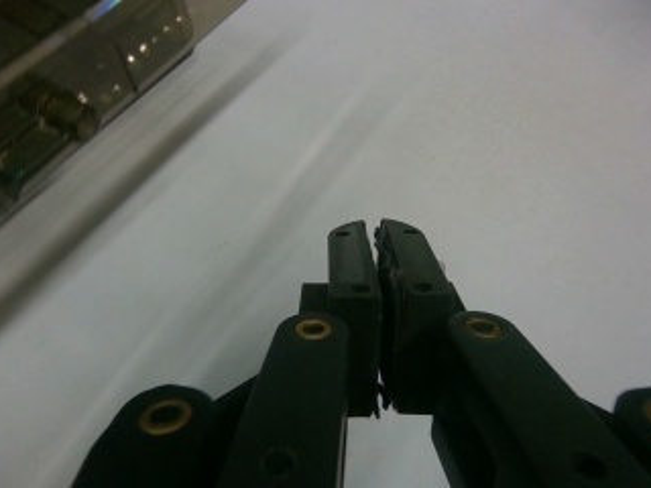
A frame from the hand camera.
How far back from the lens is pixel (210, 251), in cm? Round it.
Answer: 19 centimeters
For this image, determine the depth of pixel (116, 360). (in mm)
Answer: 165 millimeters
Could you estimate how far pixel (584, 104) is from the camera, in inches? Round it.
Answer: 9 inches
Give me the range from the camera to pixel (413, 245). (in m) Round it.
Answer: 0.10 meters
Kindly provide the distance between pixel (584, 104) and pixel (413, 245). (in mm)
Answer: 191 millimeters
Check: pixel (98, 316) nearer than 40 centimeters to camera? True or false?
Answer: true
